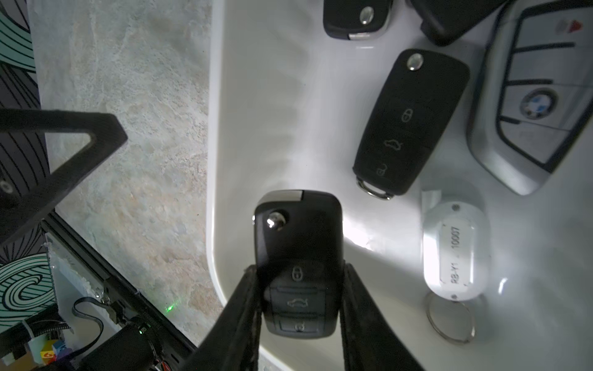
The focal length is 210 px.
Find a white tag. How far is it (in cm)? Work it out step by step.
Location: (456, 250)
Opposite edges: (454, 196), (457, 301)
Apparent span = √((457 - 454)² + (301 - 196)²) = 105 px
Real span ≈ 5.4 cm
Depth = focal length × real span / apparent span = 210 × 5.4 / 105 = 10.8 cm
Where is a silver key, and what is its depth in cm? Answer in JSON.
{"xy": [539, 96], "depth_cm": 8.5}
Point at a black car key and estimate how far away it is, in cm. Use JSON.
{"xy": [298, 244], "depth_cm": 8.6}
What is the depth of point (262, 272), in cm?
9.0
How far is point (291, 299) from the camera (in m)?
0.09
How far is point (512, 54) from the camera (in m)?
0.09
